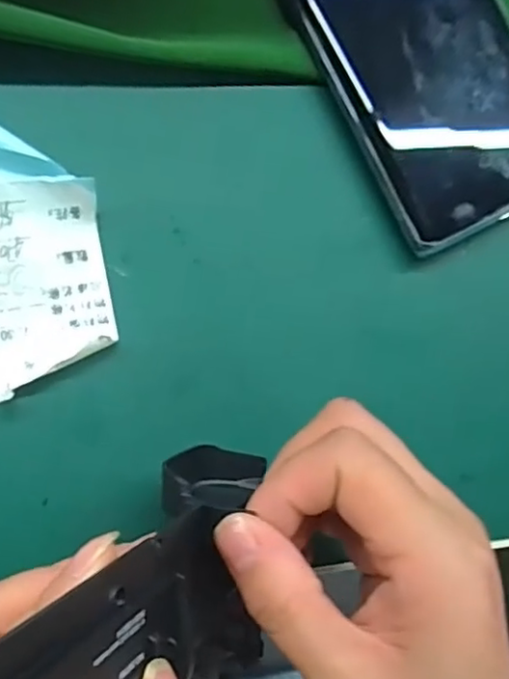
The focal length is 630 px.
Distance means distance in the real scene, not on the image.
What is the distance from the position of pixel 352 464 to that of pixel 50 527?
104mm

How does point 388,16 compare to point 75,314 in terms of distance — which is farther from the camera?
point 388,16

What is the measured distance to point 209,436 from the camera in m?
0.219

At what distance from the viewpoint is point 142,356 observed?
0.709ft

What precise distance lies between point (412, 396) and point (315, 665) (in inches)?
4.70

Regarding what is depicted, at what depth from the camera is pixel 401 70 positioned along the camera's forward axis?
9.78 inches

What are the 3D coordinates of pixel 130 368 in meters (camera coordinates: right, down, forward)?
(-0.043, 0.011, 0.214)

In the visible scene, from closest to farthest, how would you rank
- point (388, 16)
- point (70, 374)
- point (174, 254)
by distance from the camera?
point (70, 374)
point (174, 254)
point (388, 16)

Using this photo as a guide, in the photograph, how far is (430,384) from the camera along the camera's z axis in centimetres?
24.7

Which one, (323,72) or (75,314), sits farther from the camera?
(323,72)

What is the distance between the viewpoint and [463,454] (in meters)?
0.243

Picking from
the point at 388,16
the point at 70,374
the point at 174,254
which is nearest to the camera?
the point at 70,374

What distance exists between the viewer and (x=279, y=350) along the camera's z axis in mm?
234

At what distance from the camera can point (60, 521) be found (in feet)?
0.643

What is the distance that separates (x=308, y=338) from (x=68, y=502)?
0.103 m

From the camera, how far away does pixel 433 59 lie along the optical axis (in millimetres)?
253

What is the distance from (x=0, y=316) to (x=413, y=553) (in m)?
0.145

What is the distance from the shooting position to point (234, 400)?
0.737 ft

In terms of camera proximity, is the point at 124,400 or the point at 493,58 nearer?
the point at 124,400

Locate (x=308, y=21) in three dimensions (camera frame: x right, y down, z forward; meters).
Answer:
(0.016, -0.107, 0.244)

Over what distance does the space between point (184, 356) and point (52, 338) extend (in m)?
0.046

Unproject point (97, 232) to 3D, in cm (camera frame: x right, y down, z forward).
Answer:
(-5.4, -3.5, 21.8)

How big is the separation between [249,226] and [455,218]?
0.240 ft
